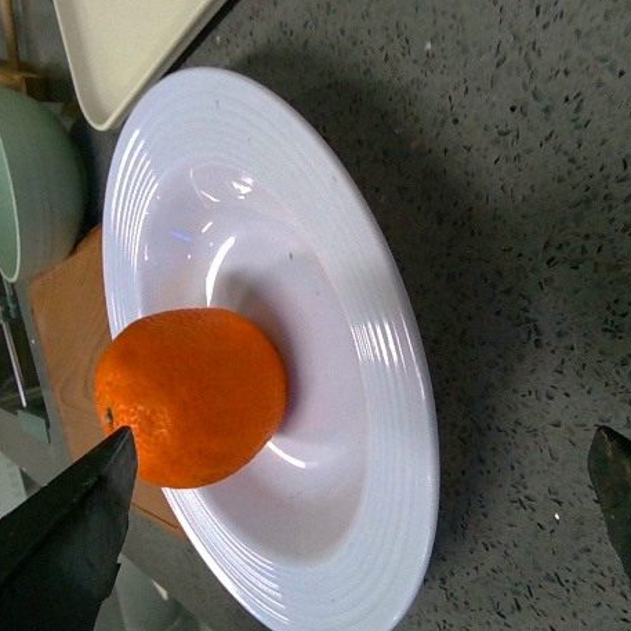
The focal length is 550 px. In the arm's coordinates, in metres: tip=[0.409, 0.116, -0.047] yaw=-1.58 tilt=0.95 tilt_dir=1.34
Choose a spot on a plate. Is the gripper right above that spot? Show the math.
Plate: pixel (236, 213)
Spot straight below the gripper: (553, 355)
Error right in the image ≈ -0.129 m
Error up in the image ≈ 0.020 m
Image right, in the arm's axes = (cos(yaw), sin(yaw)) = (cos(-1.58), sin(-1.58)) = (-0.009, -1.000)
Image up, in the arm's axes = (-sin(yaw), cos(yaw)) = (1.000, -0.009)
Move = error right × image right + error up × image up = -0.129 × (-0.009, -1.000) + 0.020 × (1.000, -0.009) = (0.021, 0.129) m
Target = tip + move = (0.409, 0.116) + (0.021, 0.129) = (0.430, 0.245) m
Length of the move = √(0.021² + 0.129²) = 0.131 m
Lined up (within 0.02 m)? 0.131 ≥ 0.02, so no
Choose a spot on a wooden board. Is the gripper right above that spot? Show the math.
Wooden board: pixel (66, 296)
Spot straight below the gripper: (553, 355)
Error right in the image ≈ -0.390 m
Error up in the image ≈ -0.081 m (measured in the arm's xy plane; from this camera angle, the point appears above the landing spot)
Image right, in the arm's axes = (cos(yaw), sin(yaw)) = (cos(-1.58), sin(-1.58)) = (-0.009, -1.000)
Image up, in the arm's axes = (-sin(yaw), cos(yaw)) = (1.000, -0.009)
Move = error right × image right + error up × image up = -0.390 × (-0.009, -1.000) + (-0.081) × (1.000, -0.009) = (-0.077, 0.391) m
Target = tip + move = (0.409, 0.116) + (-0.077, 0.391) = (0.332, 0.507) m
Length of the move = √((-0.077)² + 0.391²) = 0.399 m
Lined up (within 0.02 m)? 0.399 ≥ 0.02, so no
